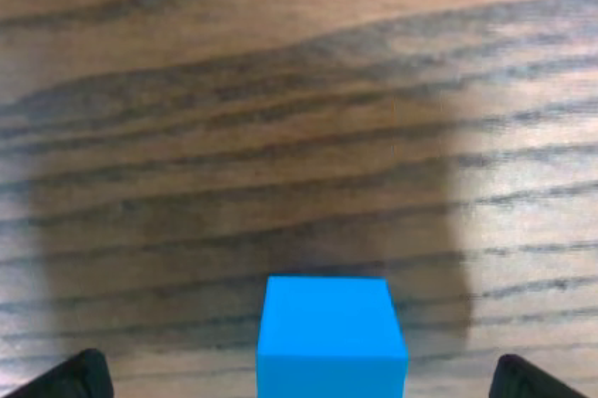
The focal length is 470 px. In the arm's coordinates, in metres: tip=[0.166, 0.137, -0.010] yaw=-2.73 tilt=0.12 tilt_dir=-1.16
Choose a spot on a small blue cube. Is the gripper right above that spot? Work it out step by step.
Small blue cube: at (330, 350)
Going straight down, the gripper lands at: (299, 378)
Offset right in the picture ≈ 0.004 m
Offset up in the picture ≈ 0.018 m
Picture right, in the arm's axes = (cos(yaw), sin(yaw)) = (cos(-2.73), sin(-2.73)) = (-0.916, -0.400)
Picture up, in the arm's axes = (-sin(yaw), cos(yaw)) = (0.400, -0.916)
Move = offset right * picture right + offset up * picture up = 0.004 * (-0.916, -0.400) + 0.018 * (0.400, -0.916) = (0.004, -0.018) m
Goal = tip + move = (0.166, 0.137) + (0.004, -0.018) = (0.170, 0.119) m
Distance to move = sqrt(0.004^2 + (-0.018)^2) = 0.018 m
Lined up (within 0.02 m)? 0.018 < 0.02, so yes
